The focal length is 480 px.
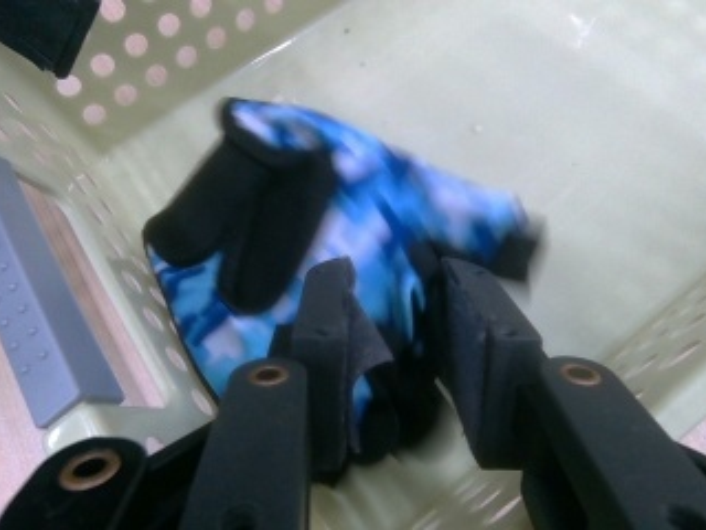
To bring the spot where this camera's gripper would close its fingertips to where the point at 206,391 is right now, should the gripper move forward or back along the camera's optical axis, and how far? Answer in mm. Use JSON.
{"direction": "forward", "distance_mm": 22}

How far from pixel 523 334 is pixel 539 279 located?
0.107 meters

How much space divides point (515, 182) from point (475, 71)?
0.057m

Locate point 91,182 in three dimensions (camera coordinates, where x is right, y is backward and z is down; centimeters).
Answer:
(-10.8, -19.6, -3.4)

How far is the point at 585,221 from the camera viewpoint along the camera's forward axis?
0.178 meters

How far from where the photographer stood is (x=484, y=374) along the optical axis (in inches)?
2.93

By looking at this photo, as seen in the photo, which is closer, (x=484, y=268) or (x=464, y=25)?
(x=484, y=268)

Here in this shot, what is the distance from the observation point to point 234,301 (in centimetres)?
13.7

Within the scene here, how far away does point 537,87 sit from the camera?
0.202 m

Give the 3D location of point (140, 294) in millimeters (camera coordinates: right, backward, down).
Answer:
(-67, -150, 9)

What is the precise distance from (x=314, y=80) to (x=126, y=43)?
0.255 feet

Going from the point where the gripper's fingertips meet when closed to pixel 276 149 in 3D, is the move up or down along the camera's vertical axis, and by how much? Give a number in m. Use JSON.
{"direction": "up", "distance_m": 0.036}

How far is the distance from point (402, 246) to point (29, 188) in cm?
11.3

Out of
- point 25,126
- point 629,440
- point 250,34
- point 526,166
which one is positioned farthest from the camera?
point 250,34

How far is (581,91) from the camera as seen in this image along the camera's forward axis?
199mm

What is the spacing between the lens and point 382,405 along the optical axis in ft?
0.322

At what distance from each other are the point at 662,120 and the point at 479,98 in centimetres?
7.2

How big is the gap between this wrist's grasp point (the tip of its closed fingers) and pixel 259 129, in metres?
0.062

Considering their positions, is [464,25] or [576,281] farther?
[464,25]

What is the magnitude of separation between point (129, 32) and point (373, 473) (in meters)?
0.187

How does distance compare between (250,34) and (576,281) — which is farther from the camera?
(250,34)

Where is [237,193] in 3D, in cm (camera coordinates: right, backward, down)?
(-3.3, -13.8, -2.1)

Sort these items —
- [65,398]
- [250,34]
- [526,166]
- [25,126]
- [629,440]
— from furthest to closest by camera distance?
1. [250,34]
2. [526,166]
3. [25,126]
4. [65,398]
5. [629,440]

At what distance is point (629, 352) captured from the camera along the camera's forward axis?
14.4 centimetres

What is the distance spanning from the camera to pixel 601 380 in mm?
68

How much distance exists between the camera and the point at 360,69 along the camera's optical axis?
21.6cm

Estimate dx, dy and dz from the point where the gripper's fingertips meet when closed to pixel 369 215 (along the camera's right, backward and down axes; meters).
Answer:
(-0.004, -0.007, -0.019)
